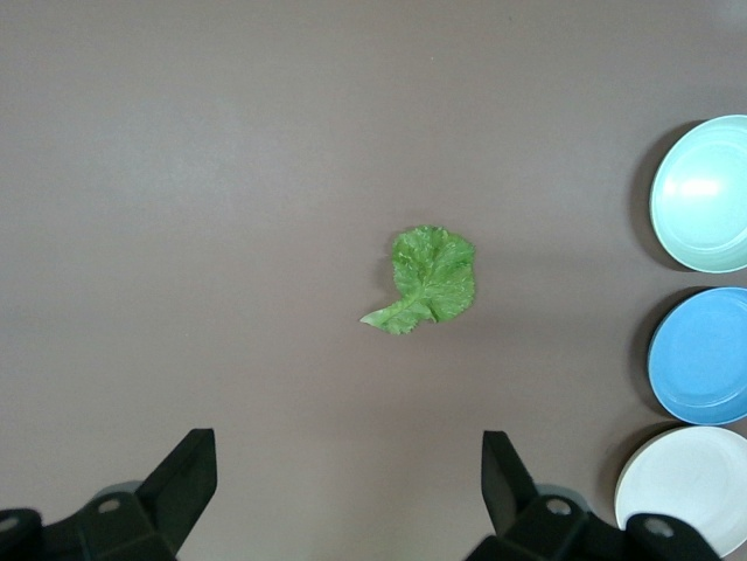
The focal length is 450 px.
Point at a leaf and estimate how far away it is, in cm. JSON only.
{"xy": [432, 257], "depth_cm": 58.9}
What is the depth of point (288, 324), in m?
0.60
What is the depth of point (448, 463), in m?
0.65
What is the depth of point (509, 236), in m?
0.60
